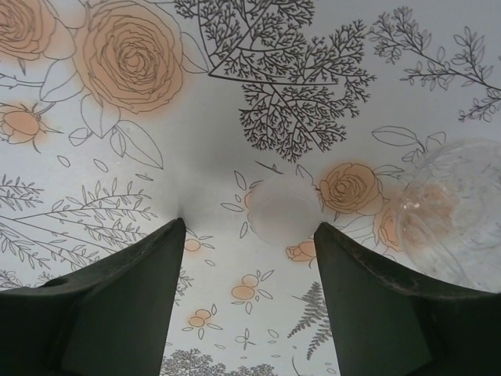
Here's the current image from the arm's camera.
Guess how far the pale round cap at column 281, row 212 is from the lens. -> Its depth is about 14.9 centimeters.
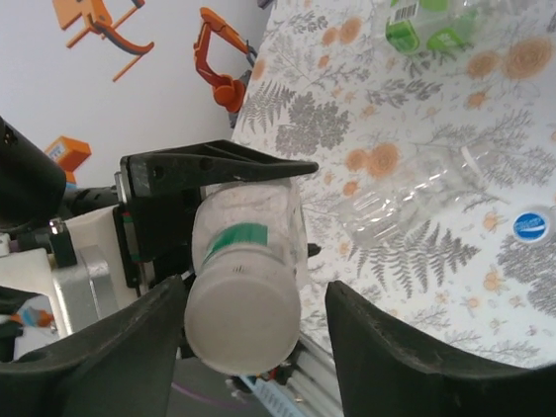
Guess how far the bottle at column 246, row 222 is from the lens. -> Its depth is about 18.0 centimeters.
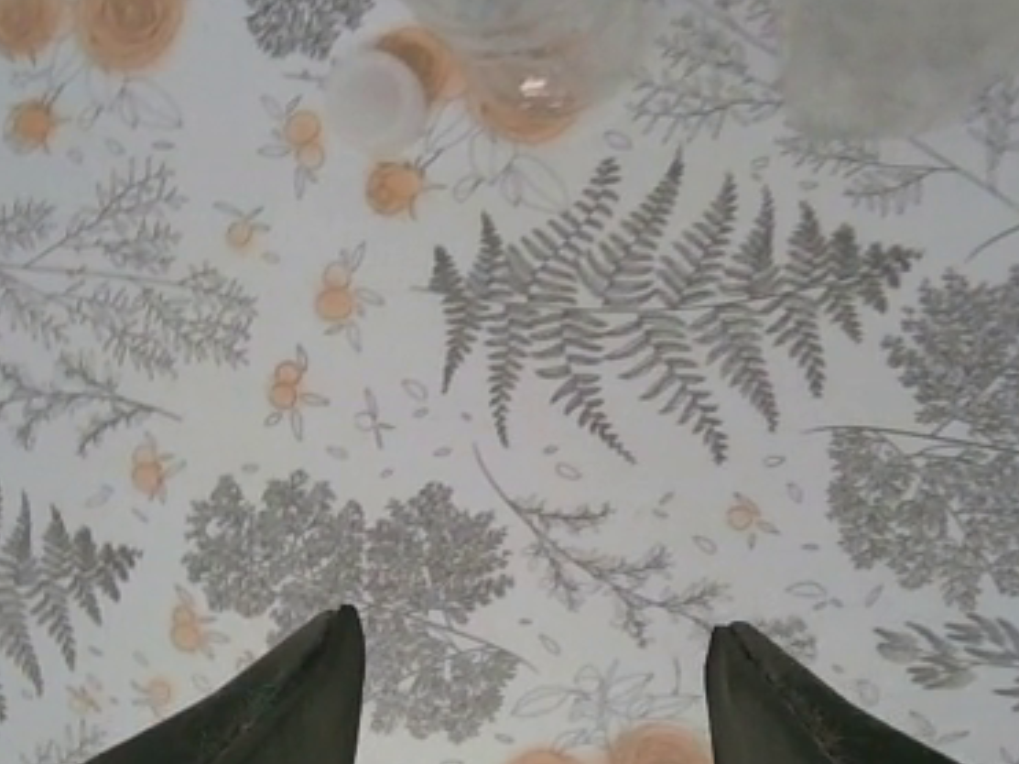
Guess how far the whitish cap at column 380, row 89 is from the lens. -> Its depth is about 36.1 centimeters.
